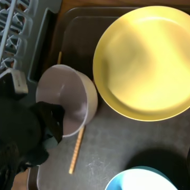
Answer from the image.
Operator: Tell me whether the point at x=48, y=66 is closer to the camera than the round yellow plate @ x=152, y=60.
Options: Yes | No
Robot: No
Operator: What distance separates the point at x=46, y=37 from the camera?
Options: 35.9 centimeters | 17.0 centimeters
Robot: 35.9 centimeters
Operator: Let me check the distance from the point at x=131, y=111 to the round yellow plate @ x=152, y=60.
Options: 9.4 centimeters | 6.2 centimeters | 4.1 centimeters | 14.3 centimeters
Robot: 9.4 centimeters
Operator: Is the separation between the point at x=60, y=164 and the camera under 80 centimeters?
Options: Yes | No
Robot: Yes
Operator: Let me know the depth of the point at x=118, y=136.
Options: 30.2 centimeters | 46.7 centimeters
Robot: 30.2 centimeters
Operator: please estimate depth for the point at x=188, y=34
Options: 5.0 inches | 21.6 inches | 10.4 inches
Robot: 10.4 inches
